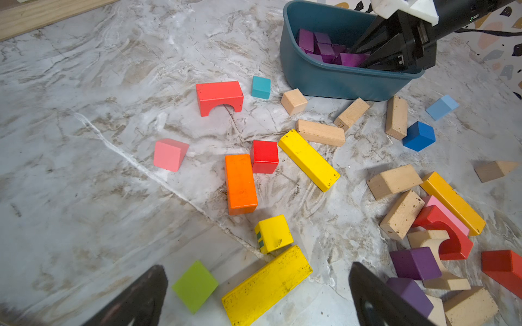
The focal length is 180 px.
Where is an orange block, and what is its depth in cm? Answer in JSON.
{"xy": [242, 195], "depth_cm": 18.6}
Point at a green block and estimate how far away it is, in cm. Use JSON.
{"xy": [194, 287], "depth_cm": 16.2}
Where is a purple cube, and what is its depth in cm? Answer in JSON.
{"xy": [416, 265], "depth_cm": 19.7}
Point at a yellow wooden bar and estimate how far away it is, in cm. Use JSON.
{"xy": [434, 185], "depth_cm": 26.8}
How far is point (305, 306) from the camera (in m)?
0.18
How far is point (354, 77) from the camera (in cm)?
27.9
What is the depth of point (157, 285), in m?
0.09
